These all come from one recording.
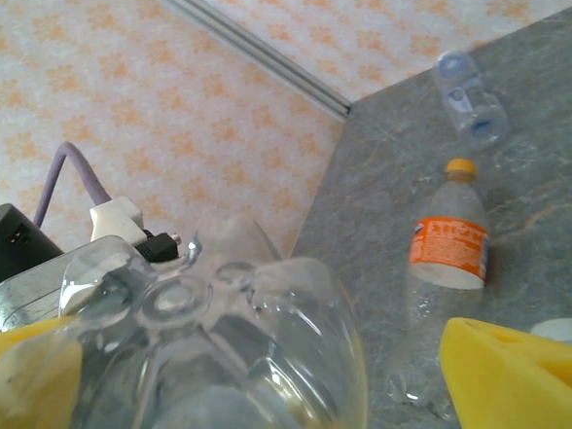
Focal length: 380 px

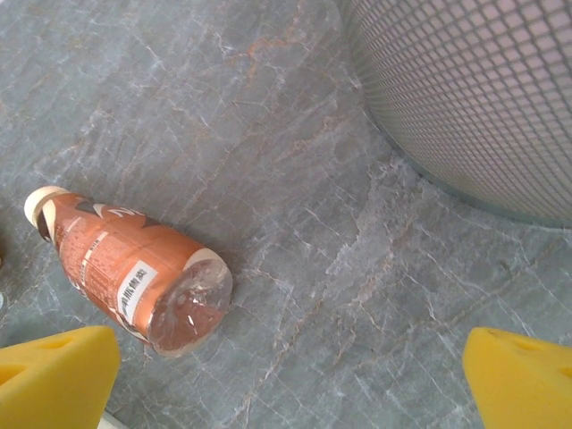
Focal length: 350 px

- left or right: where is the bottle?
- left
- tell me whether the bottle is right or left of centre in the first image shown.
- right
